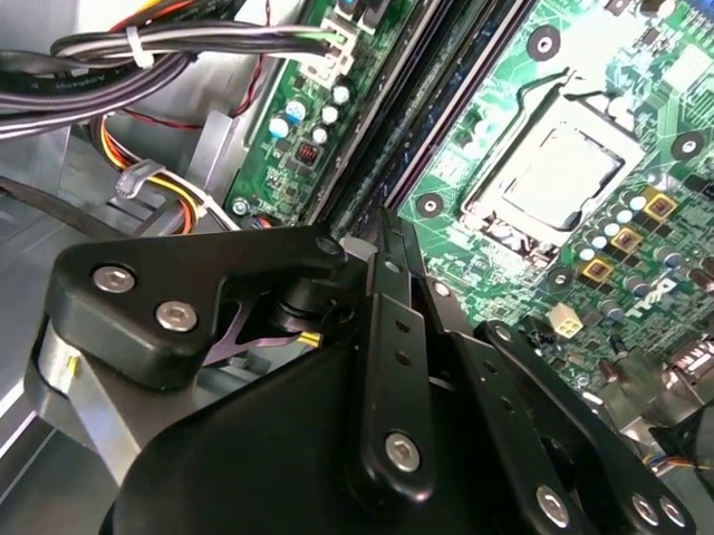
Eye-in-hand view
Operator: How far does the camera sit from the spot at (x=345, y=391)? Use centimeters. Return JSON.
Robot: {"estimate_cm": 7.8}
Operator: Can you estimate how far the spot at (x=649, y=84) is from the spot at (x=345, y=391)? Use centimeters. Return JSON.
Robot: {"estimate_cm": 17.1}
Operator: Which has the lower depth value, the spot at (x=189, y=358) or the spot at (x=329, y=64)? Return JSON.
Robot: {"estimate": "spot at (x=189, y=358)"}
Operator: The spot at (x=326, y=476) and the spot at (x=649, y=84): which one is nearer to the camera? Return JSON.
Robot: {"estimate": "spot at (x=326, y=476)"}
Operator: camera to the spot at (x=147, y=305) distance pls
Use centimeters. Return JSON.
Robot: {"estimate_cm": 7.1}
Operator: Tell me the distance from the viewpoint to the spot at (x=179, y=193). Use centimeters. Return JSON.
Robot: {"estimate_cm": 17.8}
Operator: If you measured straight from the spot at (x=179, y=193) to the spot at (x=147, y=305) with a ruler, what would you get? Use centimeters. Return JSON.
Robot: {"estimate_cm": 11.9}
